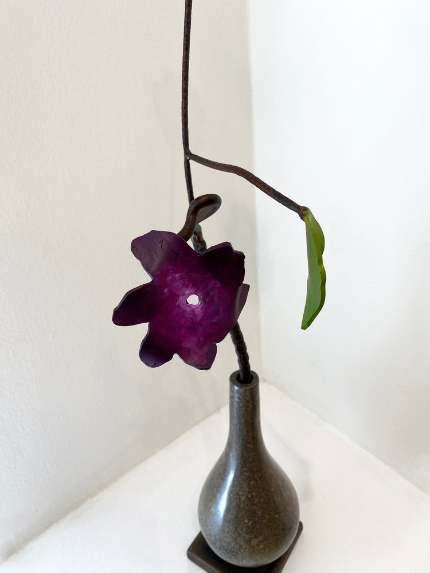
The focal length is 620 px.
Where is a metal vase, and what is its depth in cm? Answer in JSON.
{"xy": [248, 490], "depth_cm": 60.0}
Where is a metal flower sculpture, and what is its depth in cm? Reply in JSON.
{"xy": [183, 298], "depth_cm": 44.5}
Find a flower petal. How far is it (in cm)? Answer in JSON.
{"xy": [162, 252], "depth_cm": 42.6}
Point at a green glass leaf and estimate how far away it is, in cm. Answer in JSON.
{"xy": [314, 270], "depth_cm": 42.5}
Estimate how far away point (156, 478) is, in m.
0.792
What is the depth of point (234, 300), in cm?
44.8
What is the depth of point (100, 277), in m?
0.684
